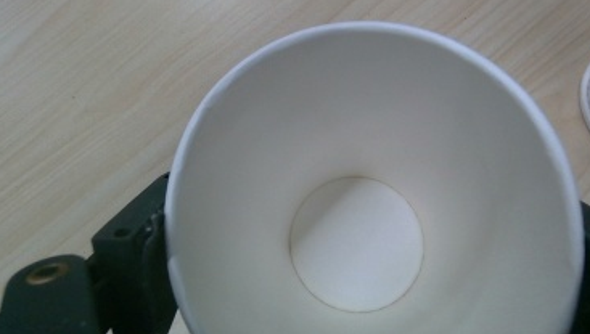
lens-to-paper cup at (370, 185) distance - 130 mm
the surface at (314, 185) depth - 130 mm
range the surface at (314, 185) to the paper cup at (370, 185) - 21 mm
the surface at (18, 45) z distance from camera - 216 mm
